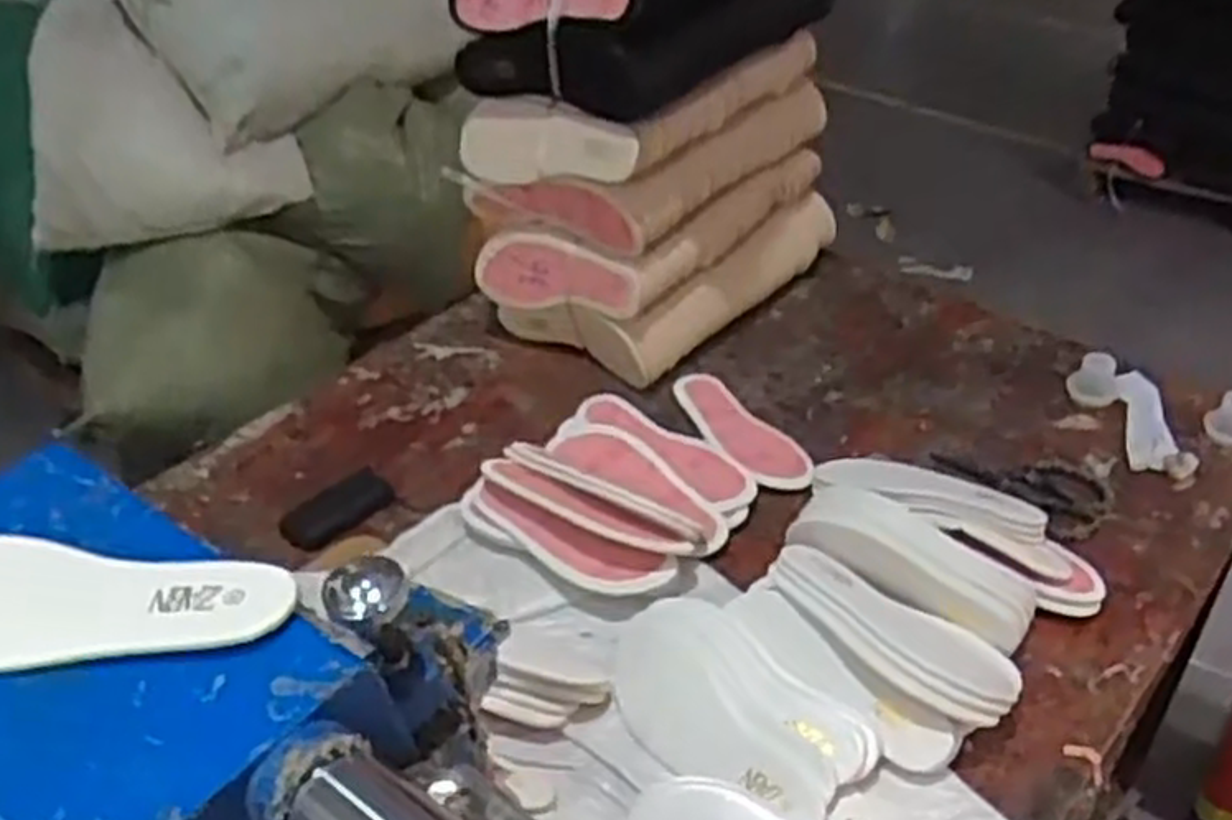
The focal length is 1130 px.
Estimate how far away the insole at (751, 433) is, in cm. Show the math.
Edges: (679, 378), (806, 489)
True size ≈ 17.8 cm
Size in the image = √((806 − 679)² + (489 − 378)²) = 169 px
Distance from the camera = focal length × true size / size in the image = 1130 × 17.8 / 169 = 119.0 cm
